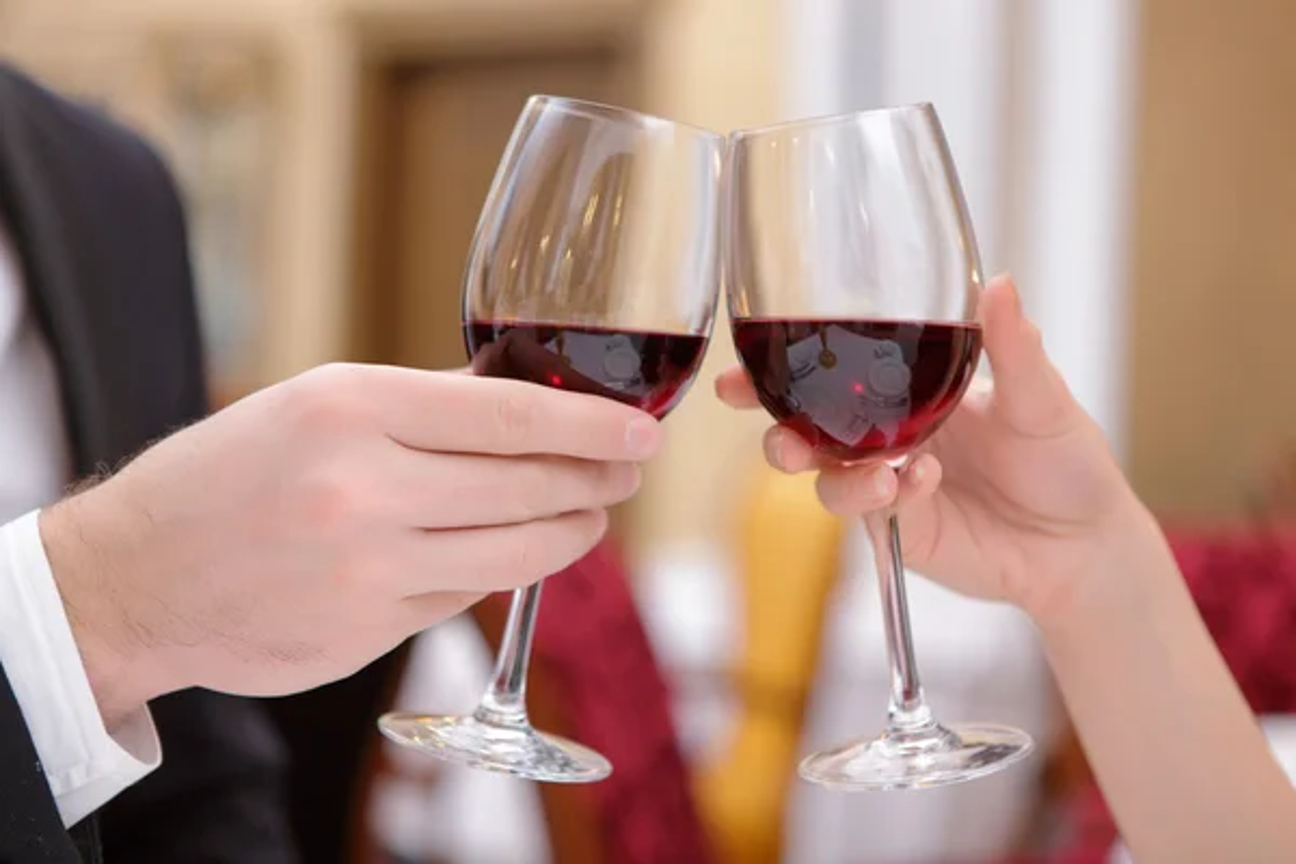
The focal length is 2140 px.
The wine glass near 586,329 is at a depth of 65cm.
The distance between the camera and the surface at 685,243 comes out to 66cm.
The camera sees the surface at 130,534 at a depth of 62cm.
Looking through the camera, the surface at 806,163 is about 66cm away.
The direct distance between the wine glass near 586,329 and the surface at 685,243 works out to 4cm.
The surface at 160,573 lies at roughly 62cm from the camera.
